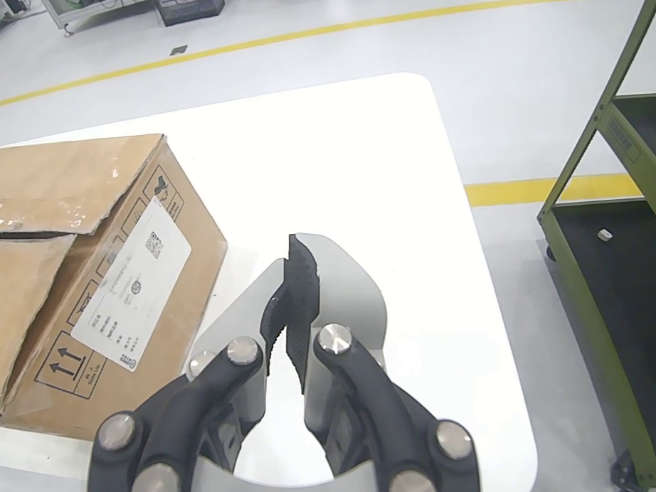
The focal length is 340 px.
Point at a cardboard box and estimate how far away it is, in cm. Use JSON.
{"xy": [13, 296], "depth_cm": 22.1}
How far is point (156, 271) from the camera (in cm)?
30.7
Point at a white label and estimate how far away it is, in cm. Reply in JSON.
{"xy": [121, 316], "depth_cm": 27.4}
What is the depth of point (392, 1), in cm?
211.9
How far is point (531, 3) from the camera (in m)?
1.804
